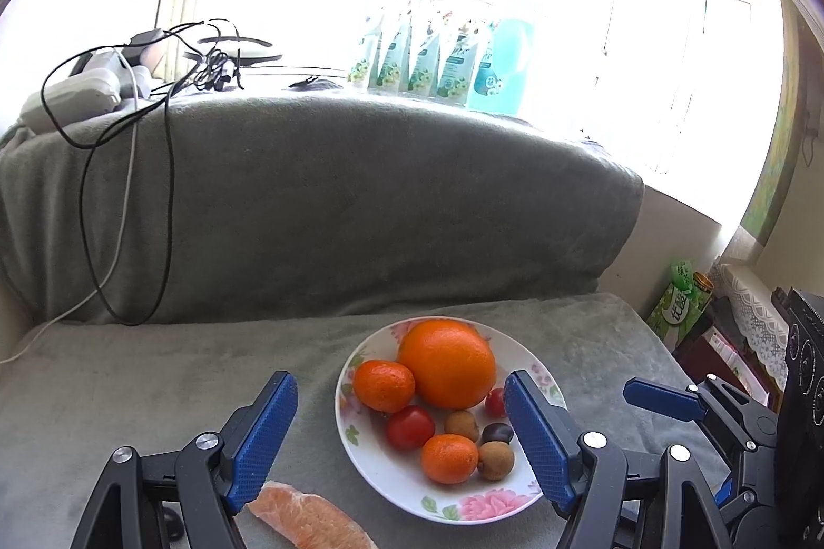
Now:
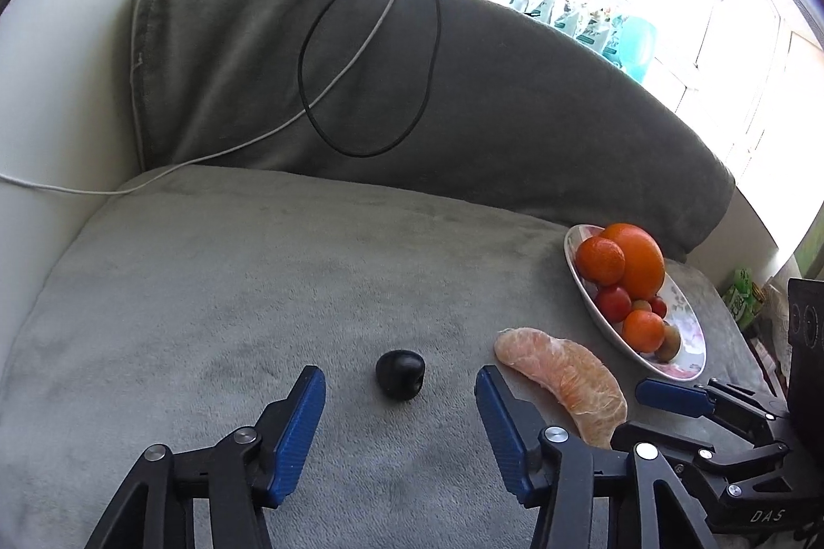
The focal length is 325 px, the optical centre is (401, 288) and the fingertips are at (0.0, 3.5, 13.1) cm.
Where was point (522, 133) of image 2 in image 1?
[308, 233]
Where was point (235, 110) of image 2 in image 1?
[67, 275]
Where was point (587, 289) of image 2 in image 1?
[372, 418]
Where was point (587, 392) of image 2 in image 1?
out of view
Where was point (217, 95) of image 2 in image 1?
[51, 265]
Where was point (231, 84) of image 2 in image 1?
[56, 256]
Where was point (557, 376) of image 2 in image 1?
[295, 533]
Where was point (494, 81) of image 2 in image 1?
[251, 193]
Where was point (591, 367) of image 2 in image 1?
[330, 527]
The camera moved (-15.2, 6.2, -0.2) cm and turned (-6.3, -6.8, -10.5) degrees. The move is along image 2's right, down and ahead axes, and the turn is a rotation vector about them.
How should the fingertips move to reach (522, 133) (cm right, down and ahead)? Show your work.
Match in image 1: (308, 233)
Lens distortion: too large to triangulate
Estimated depth ≈ 27.1 cm
Right of the camera ≈ 11.7 cm
Down from the camera ≈ -14.9 cm
From the fingertips = (right, down, depth) − fingertips = (11.7, -14.9, 27.1) − (0.0, 3.5, 13.1) = (11.7, -18.4, 14.0) cm
Between the fingers? no
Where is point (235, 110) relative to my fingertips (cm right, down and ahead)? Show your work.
Match in image 1: (67, 275)
Lens distortion: too large to triangulate
Estimated depth ≈ 22.3 cm
Right of the camera ≈ -14.4 cm
Down from the camera ≈ -15.5 cm
From the fingertips = (right, down, depth) − fingertips = (-14.4, -15.5, 22.3) − (0.0, 3.5, 13.1) = (-14.4, -19.0, 9.2) cm
Between the fingers? no
